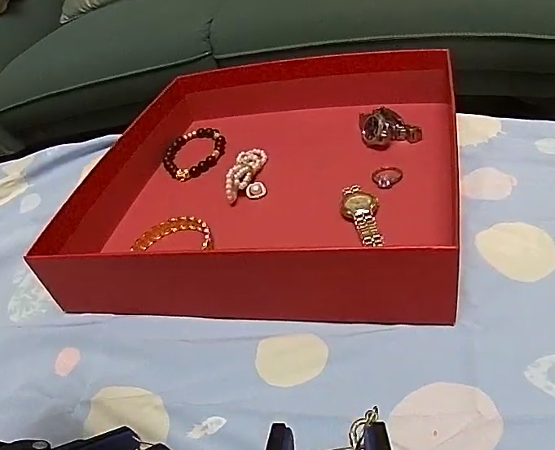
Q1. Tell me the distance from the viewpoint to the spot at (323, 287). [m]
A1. Around 0.226 m

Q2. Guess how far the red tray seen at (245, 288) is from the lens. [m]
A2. Around 0.239 m

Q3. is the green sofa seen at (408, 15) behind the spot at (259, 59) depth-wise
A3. No

